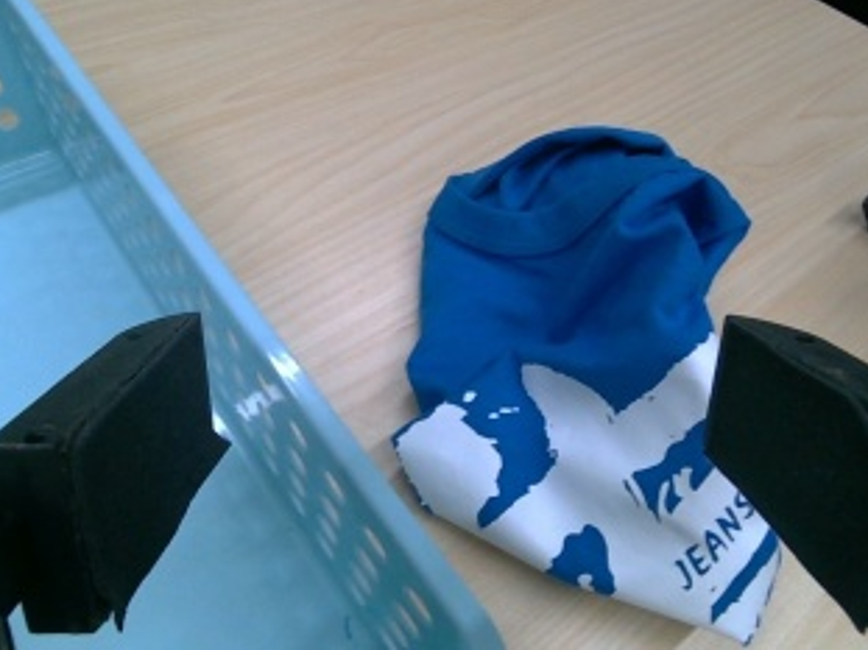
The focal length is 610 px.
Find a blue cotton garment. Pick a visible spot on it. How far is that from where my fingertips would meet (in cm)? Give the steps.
Where the fingertips would meet: at (459, 355), depth ≈ 11.4 cm
Blue cotton garment: at (581, 238), depth ≈ 20.7 cm
Forward = object depth - fingertip depth = 20.7 - 11.4 = 9.3 cm
Right of the fingertips ≈ 5.0 cm
Down from the fingertips ≈ -3.4 cm
Total distance = √(forward² + right² + down²) = √(9.3² + 5.0² + (-3.4)²) = 11.1 cm
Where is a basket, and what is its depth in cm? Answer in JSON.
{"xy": [9, 241], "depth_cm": 24.6}
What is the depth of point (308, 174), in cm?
28.6
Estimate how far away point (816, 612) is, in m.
0.196
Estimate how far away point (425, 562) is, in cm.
11.3
